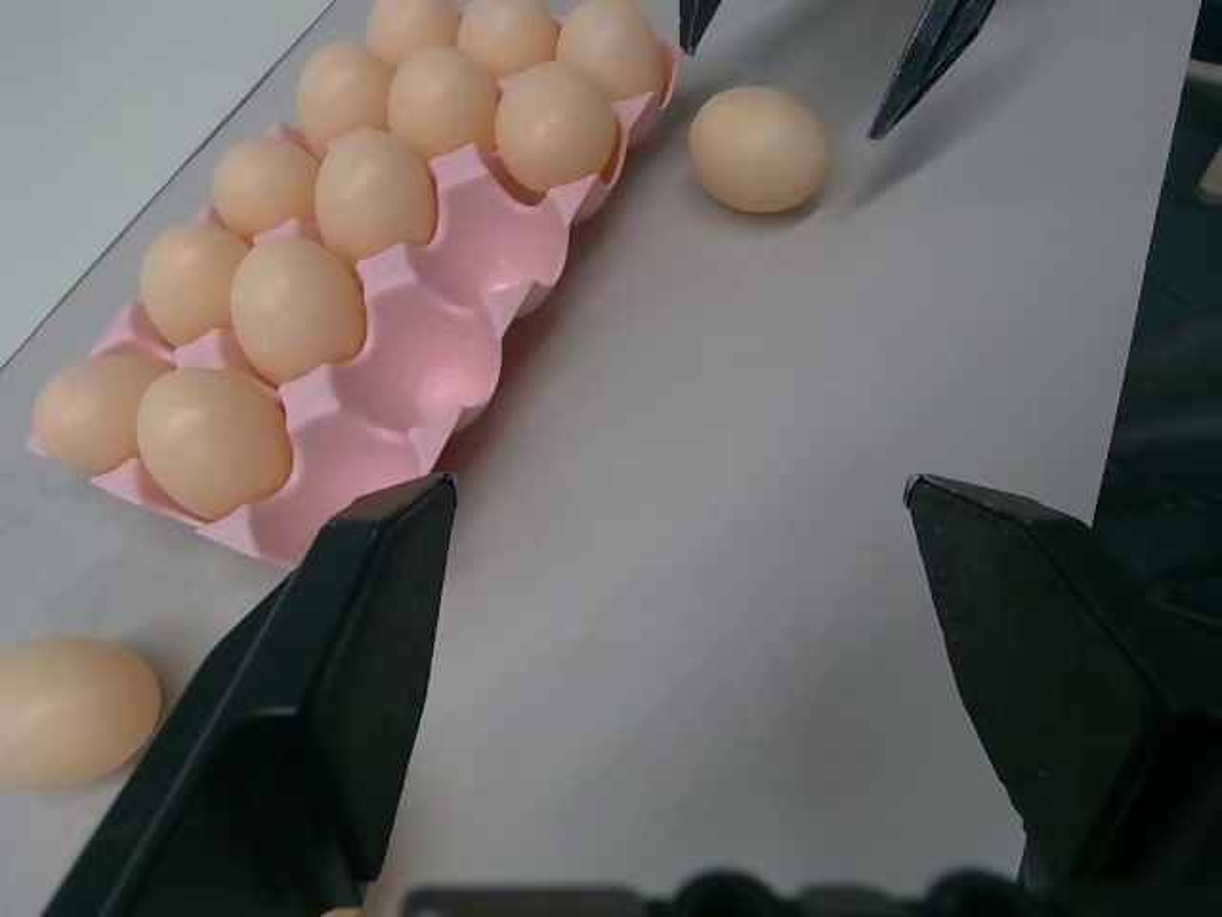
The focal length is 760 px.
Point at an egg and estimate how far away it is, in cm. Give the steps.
Position in the image: (757, 144)
Edges: (690, 150), (831, 150)
Size in the image = 831 - 690 = 141 px
Physical size ≈ 4.5 cm
Distance = focal length · physical size / size in the image = 760 · 4.5 / 141 = 24.3 cm
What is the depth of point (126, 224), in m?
0.310
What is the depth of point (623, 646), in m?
0.192
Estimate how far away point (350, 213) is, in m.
0.229
